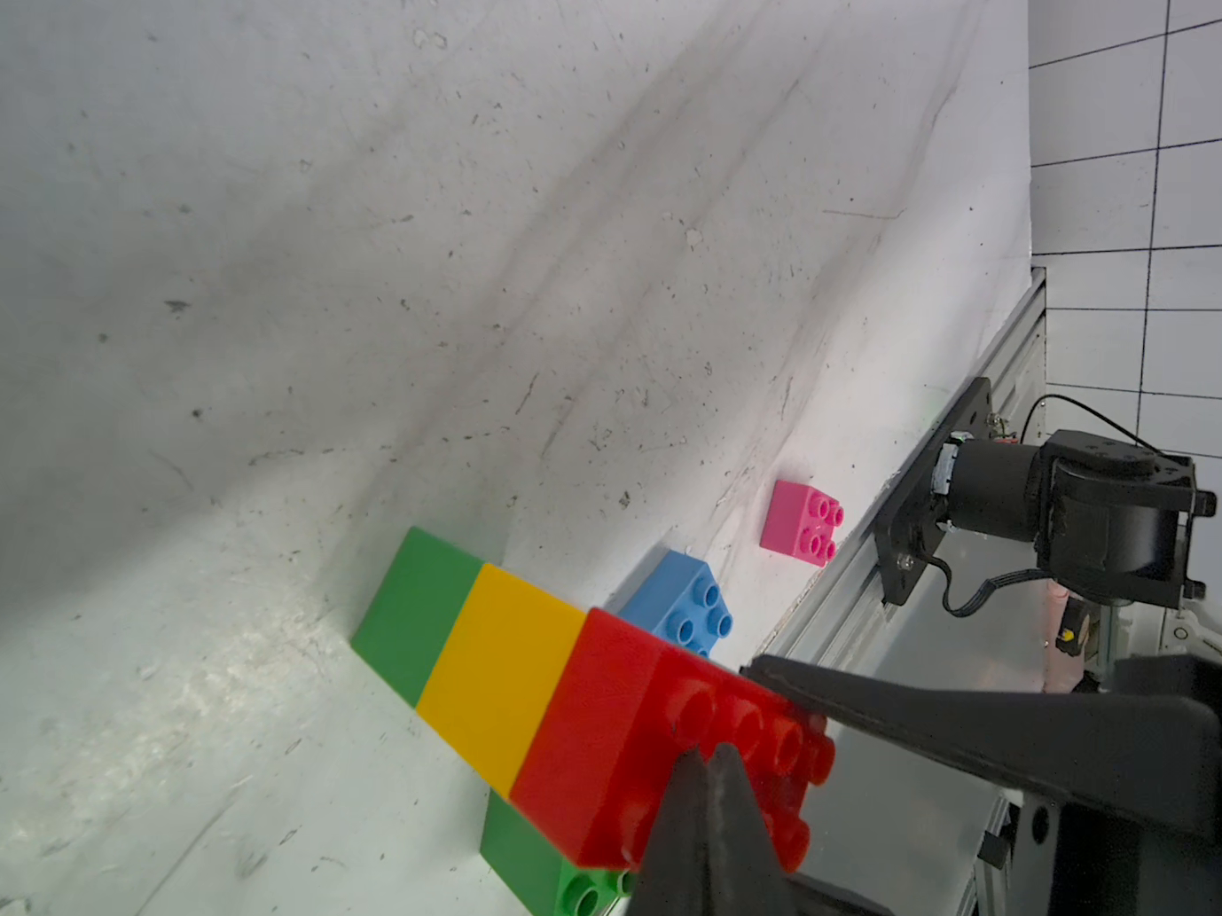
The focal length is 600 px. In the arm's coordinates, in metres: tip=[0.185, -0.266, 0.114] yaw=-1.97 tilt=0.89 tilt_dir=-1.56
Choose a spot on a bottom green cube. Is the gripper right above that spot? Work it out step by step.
Bottom green cube: pixel (560, 890)
Going straight down, the gripper lands at: (681, 772)
Offset right in the picture ≈ 0.021 m (measured in the arm's xy plane; from this camera angle, the point appears left of the landing spot)
Offset up in the picture ≈ -0.076 m
Picture right, in the arm's axes = (cos(yaw), sin(yaw)) = (cos(-1.97), sin(-1.97)) = (-0.389, -0.921)
Picture up, in the arm's axes = (-sin(yaw), cos(yaw)) = (0.921, -0.389)
Move = offset right · picture right + offset up · picture up = 0.021 · (-0.389, -0.921) + (-0.076) · (0.921, -0.389) = (-0.078, 0.010) m
Target = tip + move = (0.185, -0.266) + (-0.078, 0.010) = (0.107, -0.256) m
Distance to move = √((-0.078)² + 0.010²) = 0.079 m
Lined up (within 0.02 m)? 0.079 ≥ 0.02, so no
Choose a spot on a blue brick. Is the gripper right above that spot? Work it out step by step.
Blue brick: pixel (678, 606)
Going straight down, the gripper lands at: (681, 772)
Offset right in the picture ≈ 0.089 m
Offset up in the picture ≈ -0.026 m (measured in the arm's xy plane; from this camera angle, the point appears above the landing spot)
Picture right, in the arm's axes = (cos(yaw), sin(yaw)) = (cos(-1.97), sin(-1.97)) = (-0.389, -0.921)
Picture up, in the arm's axes = (-sin(yaw), cos(yaw)) = (0.921, -0.389)
Move = offset right · picture right + offset up · picture up = 0.089 · (-0.389, -0.921) + (-0.026) · (0.921, -0.389) = (-0.059, -0.072) m
Target = tip + move = (0.185, -0.266) + (-0.059, -0.072) = (0.126, -0.338) m
Distance to move = √((-0.059)² + (-0.072)²) = 0.093 m
Lined up (within 0.02 m)? 0.093 ≥ 0.02, so no
